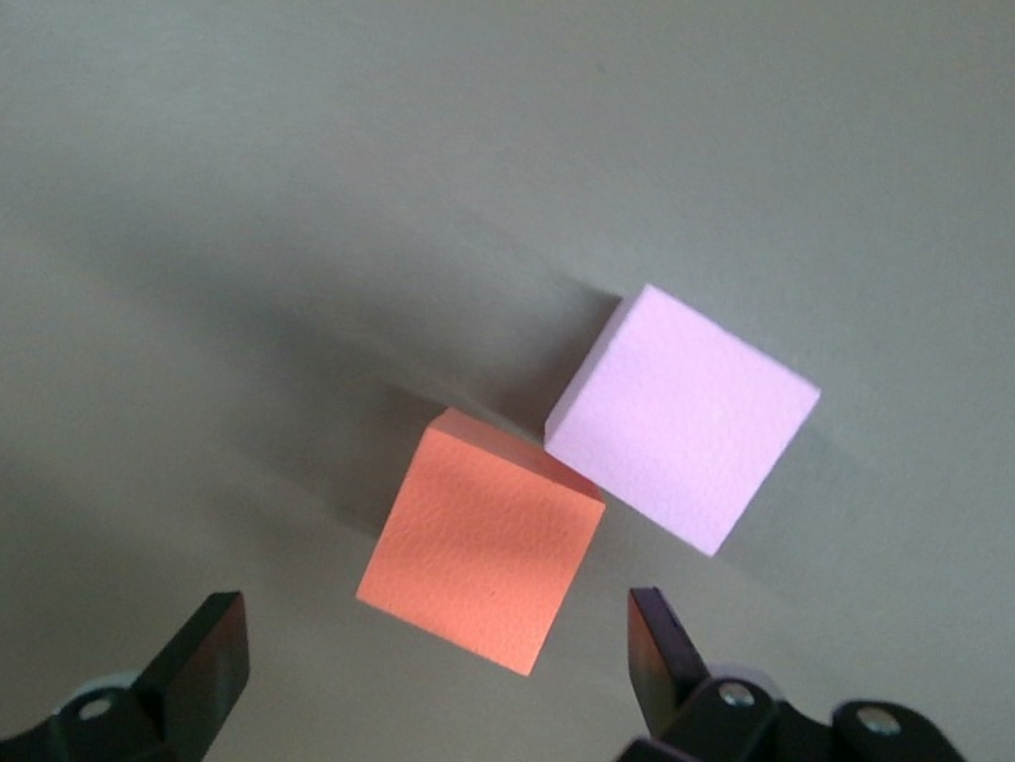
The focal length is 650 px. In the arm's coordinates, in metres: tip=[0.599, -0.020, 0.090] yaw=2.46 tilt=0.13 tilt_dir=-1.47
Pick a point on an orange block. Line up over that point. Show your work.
Orange block: pixel (490, 526)
Where the gripper would land: (456, 551)
Gap right in the picture: about 0.011 m
Gap up in the picture: about 0.009 m
Picture right, in the arm's axes = (cos(yaw), sin(yaw)) = (cos(2.46), sin(2.46)) = (-0.777, 0.630)
Picture up, in the arm's axes = (-sin(yaw), cos(yaw)) = (-0.630, -0.777)
Move = gap right * picture right + gap up * picture up = 0.011 * (-0.777, 0.630) + 0.009 * (-0.630, -0.777) = (-0.014, 0.000) m
New position = tip + move = (0.599, -0.020) + (-0.014, 0.000) = (0.585, -0.020) m
Distance to move = sqrt((-0.014)^2 + 0.000^2) = 0.014 m
Already lined up (within 0.02 m)? 0.014 < 0.02, so yes
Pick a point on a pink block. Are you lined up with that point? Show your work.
Pink block: pixel (676, 417)
Where the gripper would land: (456, 551)
Gap right in the picture: about 0.068 m
Gap up in the picture: about 0.042 m
Picture right, in the arm's axes = (cos(yaw), sin(yaw)) = (cos(2.46), sin(2.46)) = (-0.777, 0.630)
Picture up, in the arm's axes = (-sin(yaw), cos(yaw)) = (-0.630, -0.777)
Move = gap right * picture right + gap up * picture up = 0.068 * (-0.777, 0.630) + 0.042 * (-0.630, -0.777) = (-0.079, 0.010) m
New position = tip + move = (0.599, -0.020) + (-0.079, 0.010) = (0.520, -0.010) m
Distance to move = sqrt((-0.079)^2 + 0.010^2) = 0.080 m
Lined up (within 0.02 m)? 0.080 >= 0.02, so no
